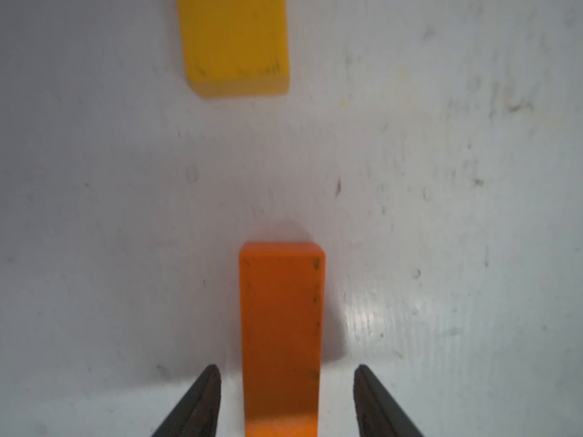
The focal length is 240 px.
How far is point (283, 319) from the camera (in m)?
0.080
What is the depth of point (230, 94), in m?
0.078
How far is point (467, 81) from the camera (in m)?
0.082
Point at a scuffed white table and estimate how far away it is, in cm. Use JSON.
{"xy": [56, 189], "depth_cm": 8.5}
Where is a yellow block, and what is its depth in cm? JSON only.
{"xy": [235, 45], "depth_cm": 6.5}
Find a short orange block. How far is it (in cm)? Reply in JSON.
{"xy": [280, 321], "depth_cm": 8.0}
